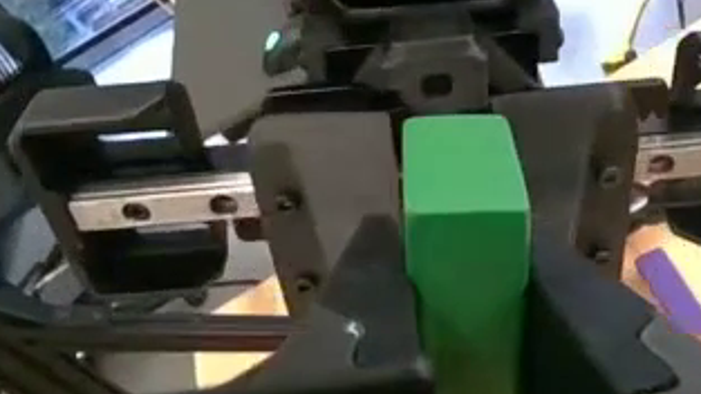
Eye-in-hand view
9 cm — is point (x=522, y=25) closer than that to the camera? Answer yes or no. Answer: No
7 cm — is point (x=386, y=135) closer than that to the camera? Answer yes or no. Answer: No
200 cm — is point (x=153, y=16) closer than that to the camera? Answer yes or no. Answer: No
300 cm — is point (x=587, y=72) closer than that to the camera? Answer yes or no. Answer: Yes
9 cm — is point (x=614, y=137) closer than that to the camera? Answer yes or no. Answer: No
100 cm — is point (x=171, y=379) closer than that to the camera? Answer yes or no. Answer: No
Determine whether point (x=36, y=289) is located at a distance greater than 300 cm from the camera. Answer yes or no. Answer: No
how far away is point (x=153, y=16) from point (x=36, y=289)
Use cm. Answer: 146 cm
